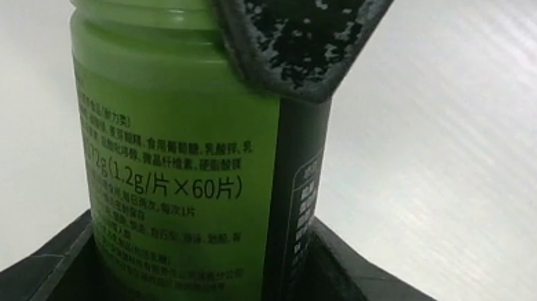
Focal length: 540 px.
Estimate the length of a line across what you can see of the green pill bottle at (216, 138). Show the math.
Real size ≈ 4.4 cm
Opposite edges: (84, 154), (325, 126)
Size in the image = sqrt((325 - 84)^2 + (154 - 126)^2) = 243 px
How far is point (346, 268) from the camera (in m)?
0.102
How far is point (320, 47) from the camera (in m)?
0.073
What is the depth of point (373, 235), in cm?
25.4
